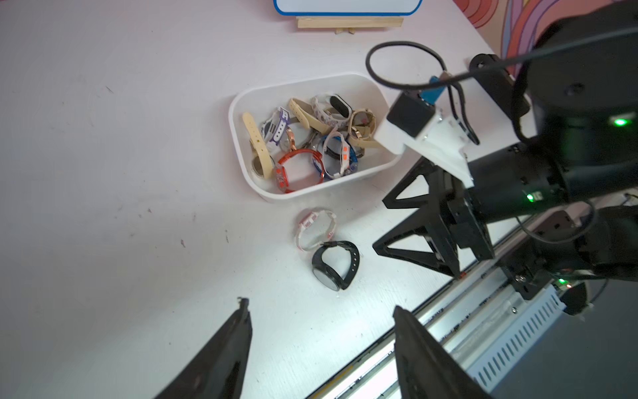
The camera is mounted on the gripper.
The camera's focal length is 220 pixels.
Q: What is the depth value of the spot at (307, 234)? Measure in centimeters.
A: 33.4 cm.
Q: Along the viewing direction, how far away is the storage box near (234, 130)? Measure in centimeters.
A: 29.6 cm.
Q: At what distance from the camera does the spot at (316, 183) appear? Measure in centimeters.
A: 36.2 cm.
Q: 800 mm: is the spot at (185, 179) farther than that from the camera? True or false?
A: False.
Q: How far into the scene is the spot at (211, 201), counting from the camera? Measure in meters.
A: 0.322 m.
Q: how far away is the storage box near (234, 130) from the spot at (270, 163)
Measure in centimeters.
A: 6.2 cm.
